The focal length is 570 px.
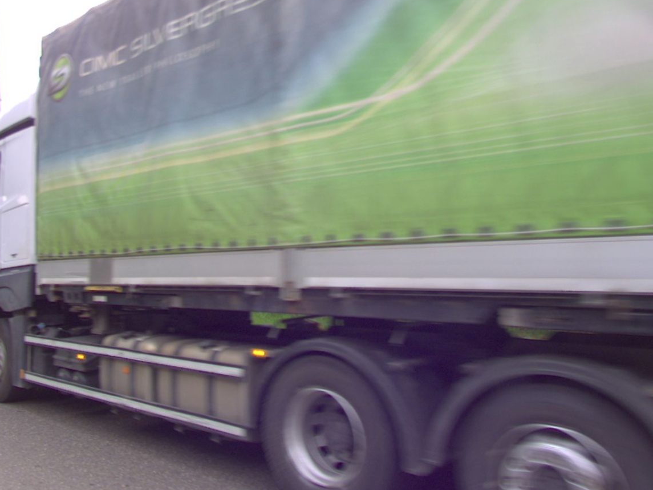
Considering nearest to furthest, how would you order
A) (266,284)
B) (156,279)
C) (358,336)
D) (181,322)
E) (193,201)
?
(266,284) → (193,201) → (156,279) → (181,322) → (358,336)

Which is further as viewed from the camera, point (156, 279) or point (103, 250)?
point (103, 250)

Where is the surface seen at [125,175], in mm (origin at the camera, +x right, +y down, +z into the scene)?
(-1701, -566, 4736)

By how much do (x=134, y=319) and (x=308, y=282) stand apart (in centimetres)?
293

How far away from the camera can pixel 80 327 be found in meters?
5.53

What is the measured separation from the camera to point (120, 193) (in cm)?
477

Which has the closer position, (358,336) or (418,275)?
(418,275)

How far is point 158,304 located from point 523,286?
2.96 m

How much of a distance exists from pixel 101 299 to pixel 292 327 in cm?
179

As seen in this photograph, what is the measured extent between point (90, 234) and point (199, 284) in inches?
76.1

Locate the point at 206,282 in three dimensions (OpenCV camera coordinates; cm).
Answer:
(-88, 27, 410)

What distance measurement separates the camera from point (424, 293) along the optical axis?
3013mm

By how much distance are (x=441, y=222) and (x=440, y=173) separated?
0.82 feet

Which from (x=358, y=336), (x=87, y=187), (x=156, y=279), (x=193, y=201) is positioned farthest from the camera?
(x=358, y=336)

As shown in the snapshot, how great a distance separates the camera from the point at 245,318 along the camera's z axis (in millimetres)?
4275

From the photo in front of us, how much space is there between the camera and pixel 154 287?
453 centimetres

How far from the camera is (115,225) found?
15.8ft

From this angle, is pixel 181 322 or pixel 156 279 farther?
pixel 181 322

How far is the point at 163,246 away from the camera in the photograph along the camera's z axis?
4.47 metres

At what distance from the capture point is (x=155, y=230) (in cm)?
449

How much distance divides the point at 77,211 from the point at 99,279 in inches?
31.1

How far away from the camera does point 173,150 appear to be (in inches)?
171

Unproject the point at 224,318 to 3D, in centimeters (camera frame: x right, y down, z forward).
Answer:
(-94, 65, 513)
